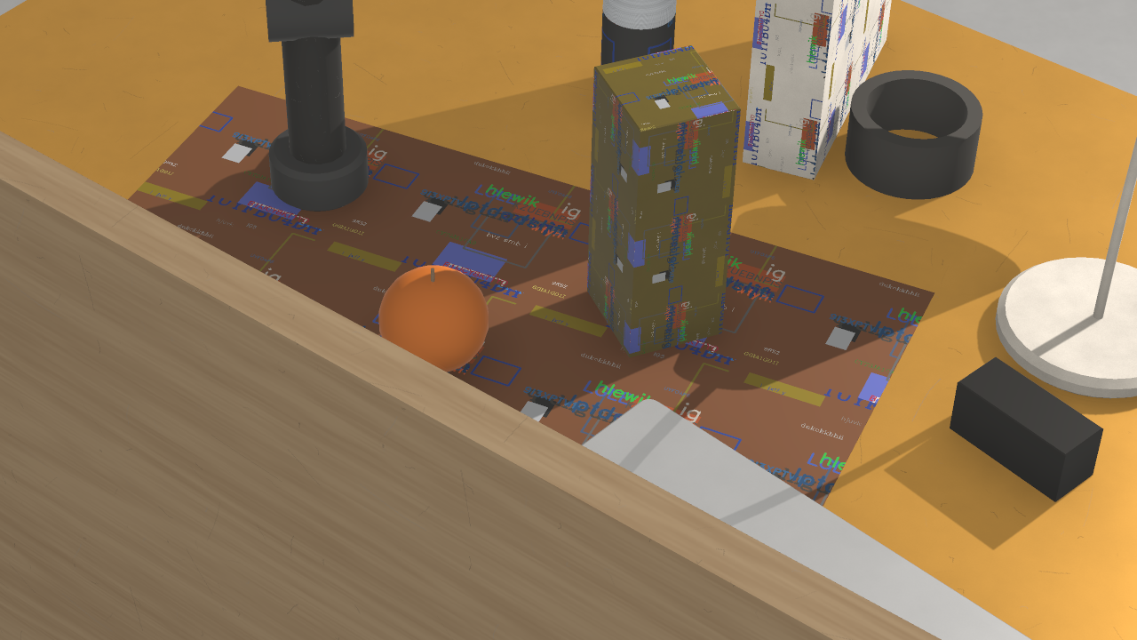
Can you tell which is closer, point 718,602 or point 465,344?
point 718,602

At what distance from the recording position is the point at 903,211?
1.75 m

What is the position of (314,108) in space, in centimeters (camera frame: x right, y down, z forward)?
(-18.2, -15.1, 168.8)

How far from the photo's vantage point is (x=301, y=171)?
5.628 ft

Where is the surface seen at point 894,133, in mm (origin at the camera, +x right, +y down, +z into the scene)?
(240, -137, 1742)

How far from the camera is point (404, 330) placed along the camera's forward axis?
1.56m

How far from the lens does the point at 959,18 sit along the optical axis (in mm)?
3338

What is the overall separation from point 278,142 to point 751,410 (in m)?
0.42

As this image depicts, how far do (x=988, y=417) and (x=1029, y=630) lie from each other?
159 millimetres

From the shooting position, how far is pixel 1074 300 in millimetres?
1650

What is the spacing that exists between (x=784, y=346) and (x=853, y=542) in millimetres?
199

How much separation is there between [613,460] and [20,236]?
705 mm

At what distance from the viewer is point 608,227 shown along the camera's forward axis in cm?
159.8

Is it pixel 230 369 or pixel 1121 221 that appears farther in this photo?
pixel 1121 221

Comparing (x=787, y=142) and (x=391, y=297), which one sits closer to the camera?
(x=391, y=297)

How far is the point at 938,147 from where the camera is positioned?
5.678 feet

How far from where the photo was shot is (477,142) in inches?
71.00
